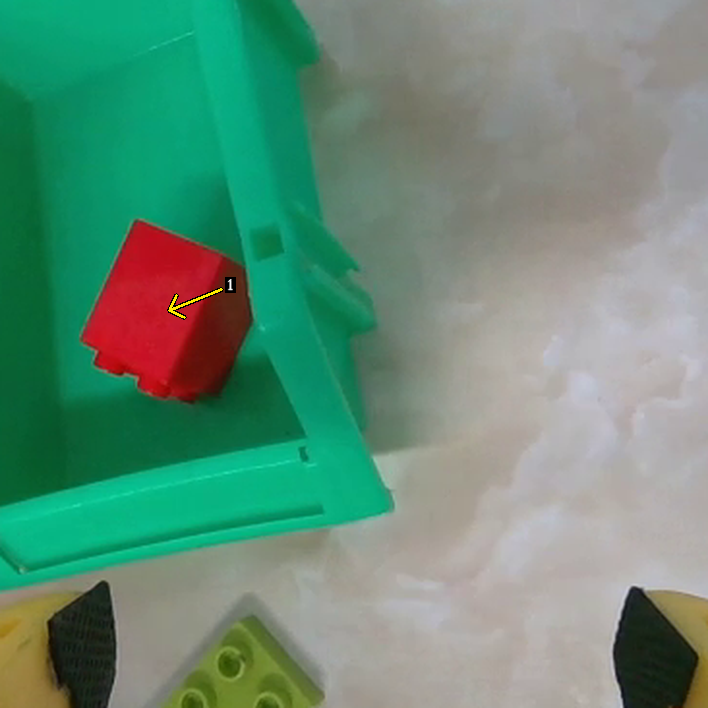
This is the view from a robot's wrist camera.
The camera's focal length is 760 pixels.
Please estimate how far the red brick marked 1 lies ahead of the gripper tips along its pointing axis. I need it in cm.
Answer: 12.1 cm
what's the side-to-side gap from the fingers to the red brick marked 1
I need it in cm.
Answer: 5.1 cm to the left
